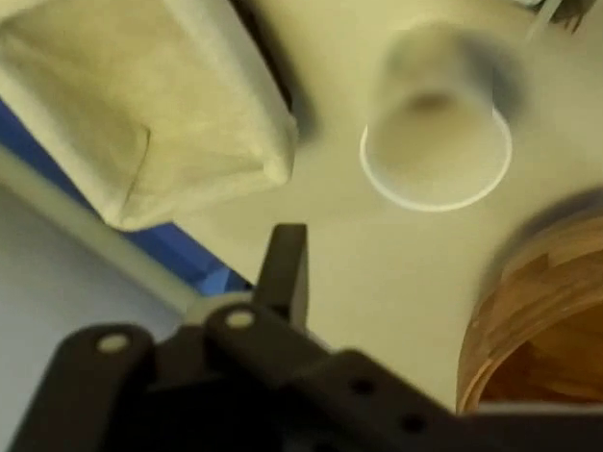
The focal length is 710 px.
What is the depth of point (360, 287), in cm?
65.7
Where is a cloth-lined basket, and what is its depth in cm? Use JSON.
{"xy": [144, 84], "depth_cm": 50.7}
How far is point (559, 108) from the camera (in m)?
0.521
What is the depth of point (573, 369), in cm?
61.5
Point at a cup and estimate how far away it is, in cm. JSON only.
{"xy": [436, 152], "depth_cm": 54.2}
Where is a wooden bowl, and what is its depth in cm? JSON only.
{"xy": [558, 286], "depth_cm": 45.8}
